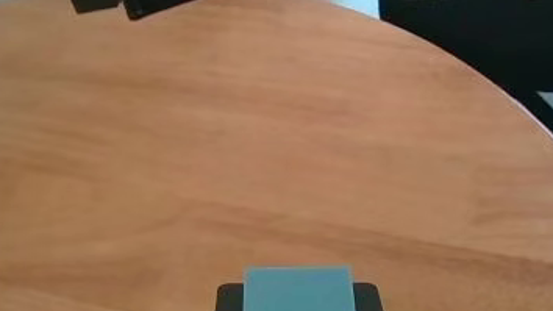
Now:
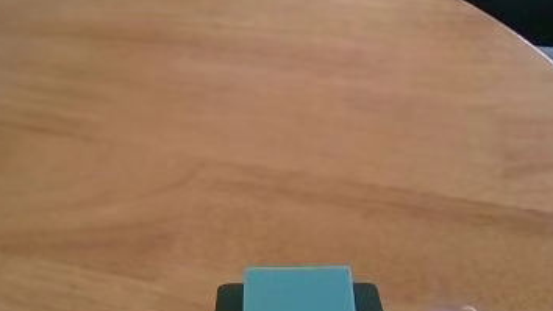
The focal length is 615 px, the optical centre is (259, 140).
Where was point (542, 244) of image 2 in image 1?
[508, 287]
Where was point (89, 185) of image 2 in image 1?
[85, 221]
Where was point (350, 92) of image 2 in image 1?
[334, 139]
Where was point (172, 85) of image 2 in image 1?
[168, 129]
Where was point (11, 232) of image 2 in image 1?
[11, 264]
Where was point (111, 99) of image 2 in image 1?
[111, 141]
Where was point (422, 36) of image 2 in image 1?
[406, 87]
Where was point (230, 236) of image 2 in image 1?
[213, 273]
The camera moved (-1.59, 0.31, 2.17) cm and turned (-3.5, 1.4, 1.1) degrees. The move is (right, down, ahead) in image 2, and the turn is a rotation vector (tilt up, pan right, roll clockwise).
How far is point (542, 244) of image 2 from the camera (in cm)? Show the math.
In image 1: (508, 287)
Lens distortion: small
Without the rotation = (508, 287) rotated by (3.5, -1.4, -1.1) degrees = (490, 242)
Shift in x = 490 - 542 = -52 px
Pixels from centre = 490 - 259 = 231 px
Depth = (focal length * move right - pixels from centre * move ahead) / shift = (615 * (-1.59) - 231 * 2.17) / (-52) = (-977.85 - 501.27) / (-52) = -1479.12 / (-52) = 28.4 cm
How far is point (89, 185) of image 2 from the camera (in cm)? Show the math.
In image 1: (85, 221)
Lens distortion: small
Without the rotation = (85, 221) rotated by (3.5, -1.4, -1.1) degrees = (71, 187)
Shift in x = 71 - 89 = -18 px
Pixels from centre = 71 - 259 = -188 px
Depth = (focal length * move right - pixels from centre * move ahead) / shift = (615 * (-1.59) - (-188) * 2.17) / (-18) = (-977.85 - (-407.96)) / (-18) = -569.89 / (-18) = 31.7 cm
